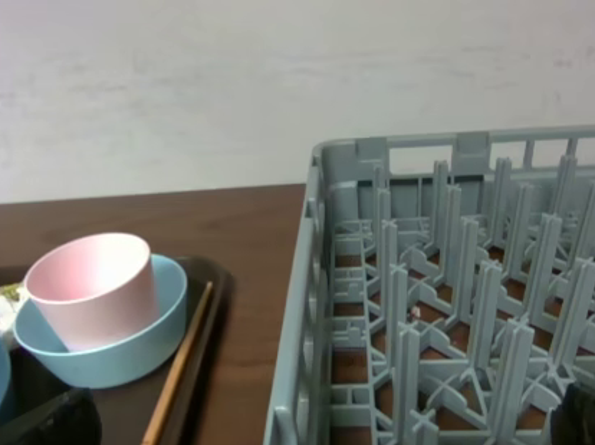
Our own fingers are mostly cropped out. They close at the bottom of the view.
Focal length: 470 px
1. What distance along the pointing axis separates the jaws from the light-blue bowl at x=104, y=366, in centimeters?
Roughly 16.6 cm ahead of the tips.
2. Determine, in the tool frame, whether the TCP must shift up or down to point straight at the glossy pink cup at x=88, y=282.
Move down.
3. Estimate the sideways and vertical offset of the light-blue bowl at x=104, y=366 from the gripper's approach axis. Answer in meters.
Go 0.137 m left and 0.115 m down.
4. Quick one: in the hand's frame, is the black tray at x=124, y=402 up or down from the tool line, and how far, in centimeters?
It's 14.5 cm down in the gripper's frame.
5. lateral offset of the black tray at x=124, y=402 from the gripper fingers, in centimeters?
13.0 cm left, approximately.
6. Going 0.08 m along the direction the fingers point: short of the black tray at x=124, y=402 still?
yes
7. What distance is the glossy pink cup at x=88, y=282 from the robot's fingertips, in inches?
It's 11.0 in.
